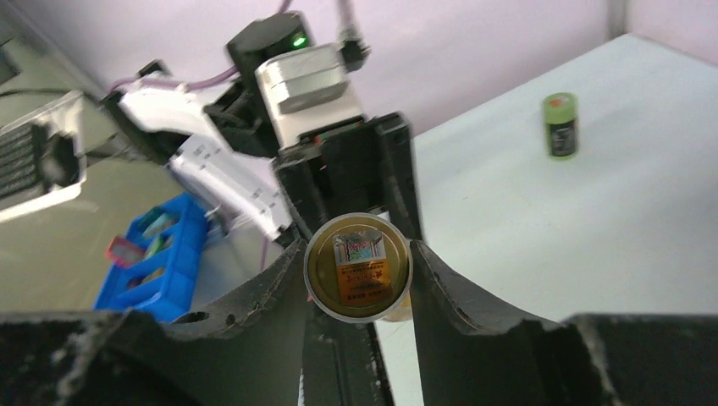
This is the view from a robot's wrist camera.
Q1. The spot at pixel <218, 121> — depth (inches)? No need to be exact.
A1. Approximately 14 in.

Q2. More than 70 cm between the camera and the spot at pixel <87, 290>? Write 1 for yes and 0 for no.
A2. 1

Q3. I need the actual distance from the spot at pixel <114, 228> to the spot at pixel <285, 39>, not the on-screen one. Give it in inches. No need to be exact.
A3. Approximately 44 in.

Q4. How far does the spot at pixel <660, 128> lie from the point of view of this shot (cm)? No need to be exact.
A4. Approximately 59 cm.

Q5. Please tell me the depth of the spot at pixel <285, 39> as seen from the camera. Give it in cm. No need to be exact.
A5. Approximately 25 cm.

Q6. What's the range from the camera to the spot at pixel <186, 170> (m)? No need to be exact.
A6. Approximately 0.54 m.

